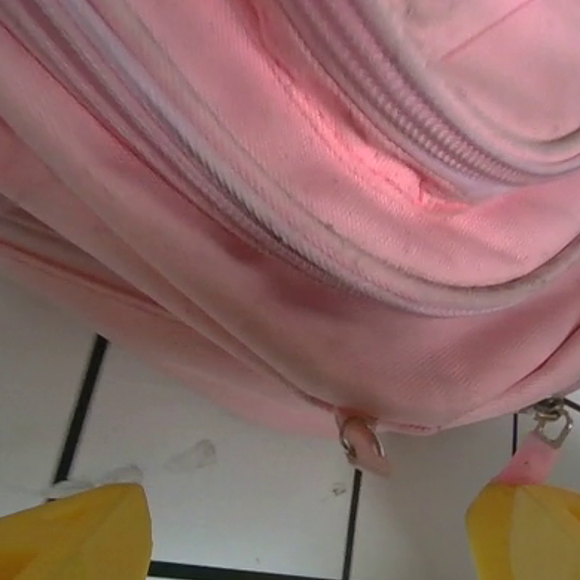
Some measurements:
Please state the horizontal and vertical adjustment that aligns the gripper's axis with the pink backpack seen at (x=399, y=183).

Right by 1.3 cm, up by 4.3 cm.

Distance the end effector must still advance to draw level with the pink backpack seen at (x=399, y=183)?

About 3.7 cm.

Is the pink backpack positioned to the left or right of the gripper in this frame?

Right.

